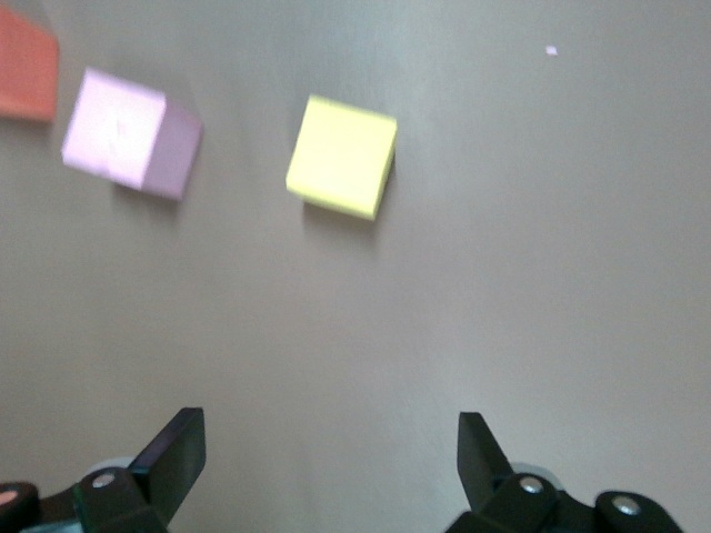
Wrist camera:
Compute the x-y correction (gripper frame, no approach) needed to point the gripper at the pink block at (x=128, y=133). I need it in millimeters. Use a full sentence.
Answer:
The alignment correction needed for the pink block at (x=128, y=133) in the end effector's frame is 146 mm to the left and 144 mm up.
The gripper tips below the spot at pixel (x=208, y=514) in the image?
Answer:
No.
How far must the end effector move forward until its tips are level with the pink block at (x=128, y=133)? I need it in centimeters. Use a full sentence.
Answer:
To be level with the pink block at (x=128, y=133), the gripper must still advance 13.8 cm.
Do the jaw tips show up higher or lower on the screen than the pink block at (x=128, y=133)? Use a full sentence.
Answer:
The jaw tips are lower in the photo.
